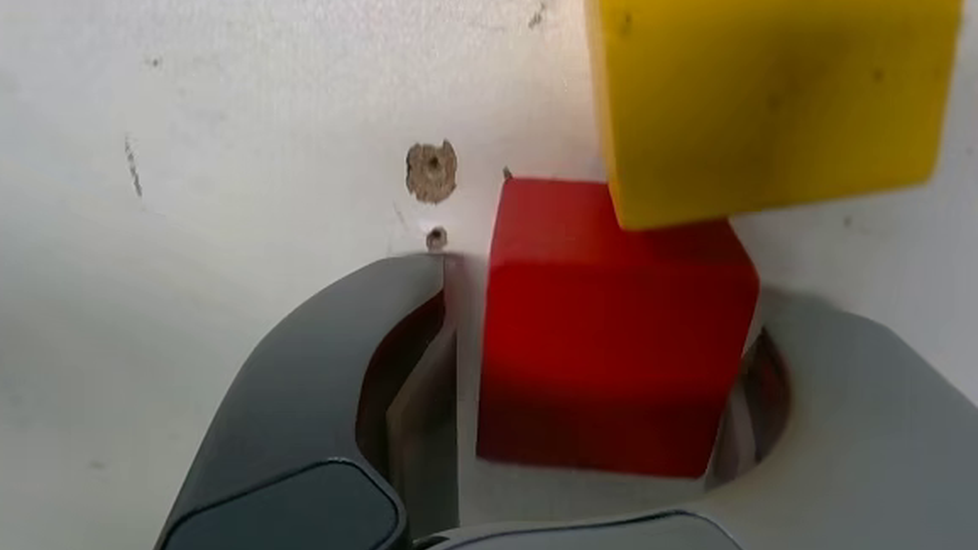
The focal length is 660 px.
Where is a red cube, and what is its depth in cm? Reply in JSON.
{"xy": [606, 337], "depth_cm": 10.0}
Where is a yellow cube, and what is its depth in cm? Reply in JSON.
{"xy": [767, 70], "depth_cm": 7.9}
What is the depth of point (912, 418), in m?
0.074
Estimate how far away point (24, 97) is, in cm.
13.6
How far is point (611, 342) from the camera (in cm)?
10.0
